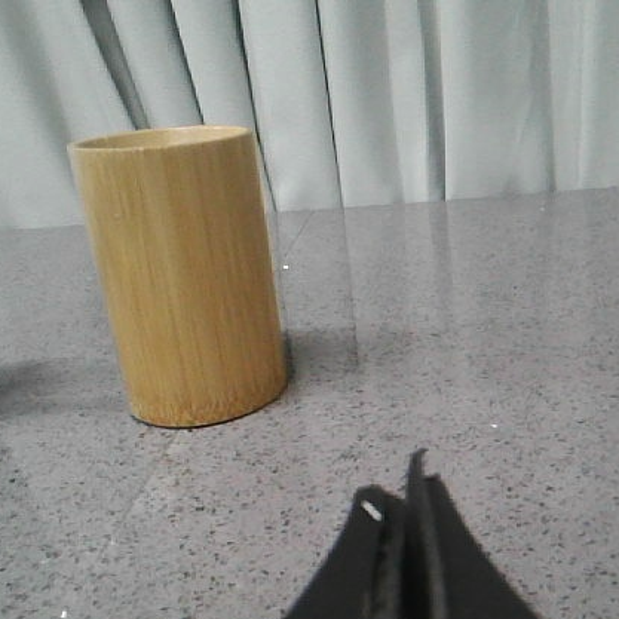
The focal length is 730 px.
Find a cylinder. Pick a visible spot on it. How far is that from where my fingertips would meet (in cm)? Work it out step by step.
Where the fingertips would meet: at (407, 539), depth ≈ 11.7 cm
Cylinder: at (174, 207), depth ≈ 30.9 cm
Ahead = object depth - fingertip depth = 30.9 - 11.7 = 19.2 cm
Right of the fingertips ≈ -9.3 cm
Down from the fingertips ≈ -8.8 cm
Total distance = √(ahead² + right² + down²) = √(19.2² + (-9.3)² + (-8.8)²) = 23.1 cm
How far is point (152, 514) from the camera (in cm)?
28.8
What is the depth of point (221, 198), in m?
0.318
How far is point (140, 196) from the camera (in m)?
0.305
